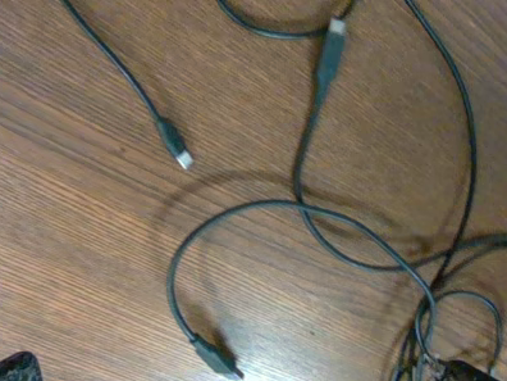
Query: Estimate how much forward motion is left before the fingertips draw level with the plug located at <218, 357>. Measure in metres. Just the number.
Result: 0.128
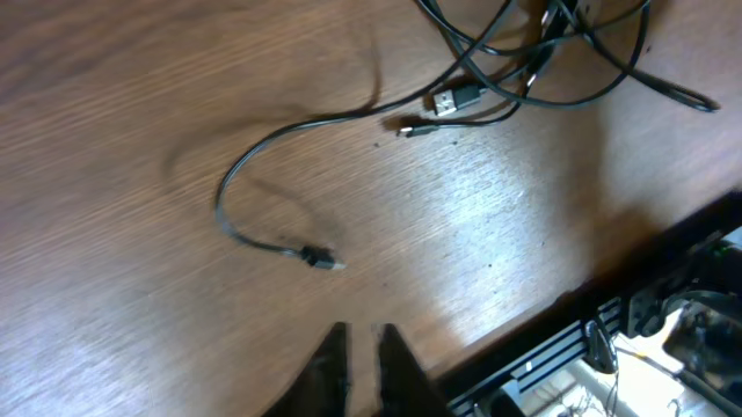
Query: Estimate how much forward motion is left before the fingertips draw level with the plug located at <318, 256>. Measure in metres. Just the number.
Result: 0.124
